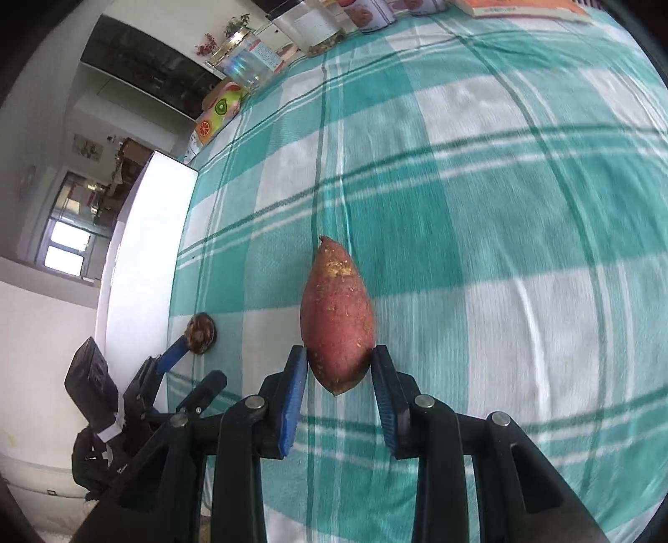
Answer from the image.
camera range to the sweet potato at (x=337, y=318): 11.3 centimeters
measured depth of the spot at (x=207, y=305): 25.7 centimeters
the spot at (x=411, y=460) depth from viewpoint: 11.5 centimeters
depth of the spot at (x=166, y=126): 291.9 centimeters
the spot at (x=361, y=87) depth (from camera): 20.8 centimeters
the spot at (x=202, y=201) camera depth: 33.7 centimeters
depth reading for the spot at (x=237, y=491): 4.1 centimeters
the spot at (x=171, y=171) z distance from camera: 33.8 centimeters
